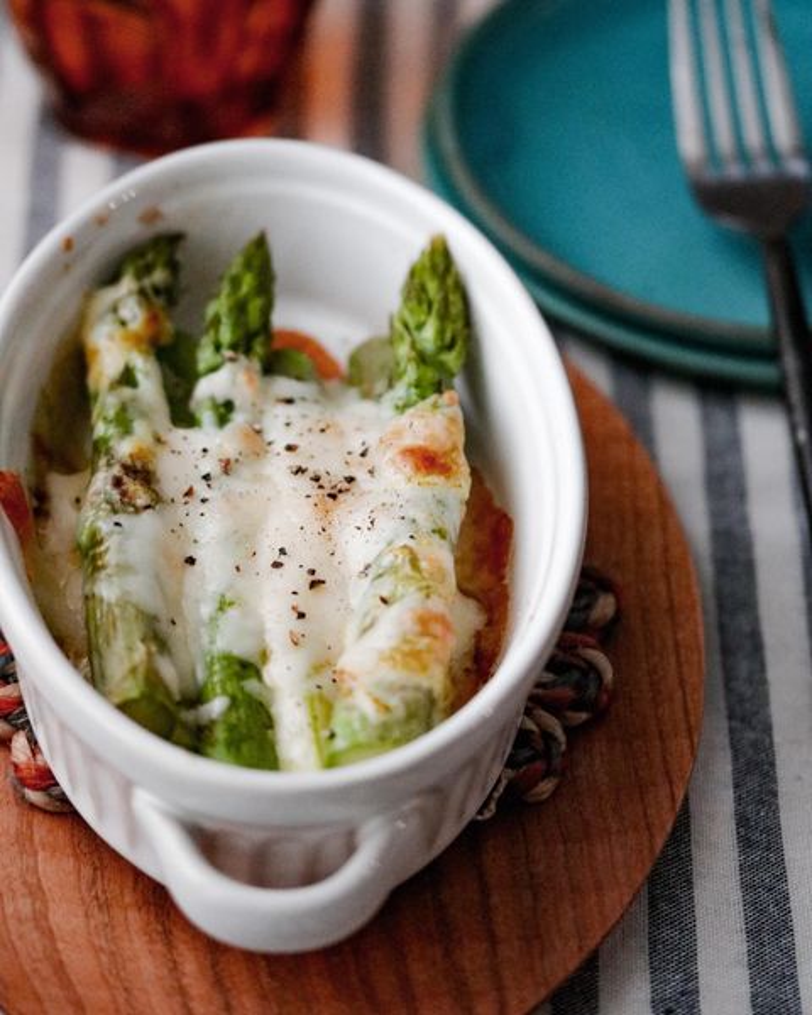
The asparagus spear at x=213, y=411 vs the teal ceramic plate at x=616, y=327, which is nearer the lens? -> asparagus spear
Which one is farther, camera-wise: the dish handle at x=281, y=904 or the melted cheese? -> melted cheese
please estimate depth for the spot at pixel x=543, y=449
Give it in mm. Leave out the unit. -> 445
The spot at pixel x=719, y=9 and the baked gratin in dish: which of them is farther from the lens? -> spot at pixel x=719, y=9
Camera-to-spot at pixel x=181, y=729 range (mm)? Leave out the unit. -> 410
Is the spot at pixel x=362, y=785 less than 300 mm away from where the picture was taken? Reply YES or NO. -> NO.
